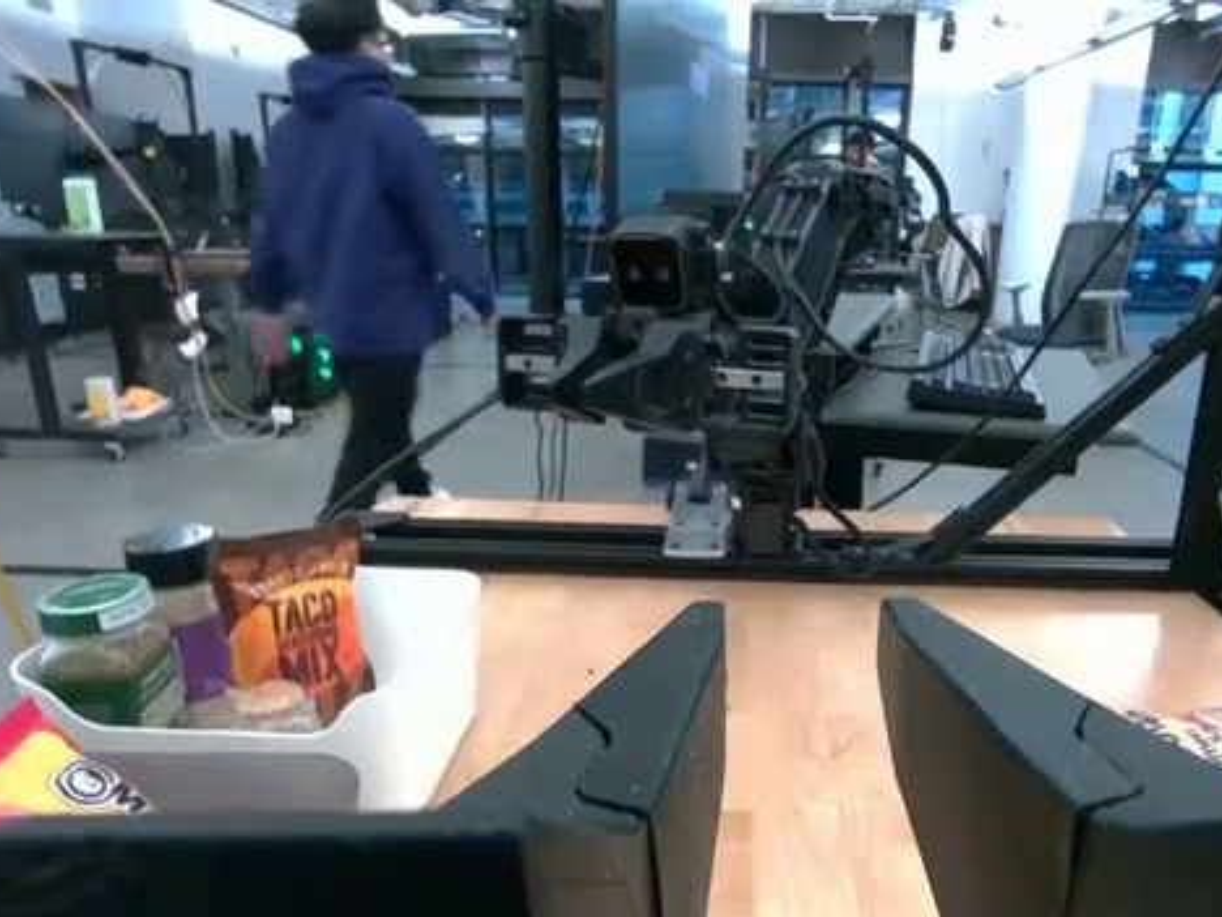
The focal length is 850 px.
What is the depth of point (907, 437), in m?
0.971
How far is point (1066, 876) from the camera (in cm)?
6.1
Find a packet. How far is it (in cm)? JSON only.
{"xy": [283, 578], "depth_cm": 44.1}
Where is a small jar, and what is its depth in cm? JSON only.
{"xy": [110, 675], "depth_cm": 38.9}
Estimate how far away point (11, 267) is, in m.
3.528
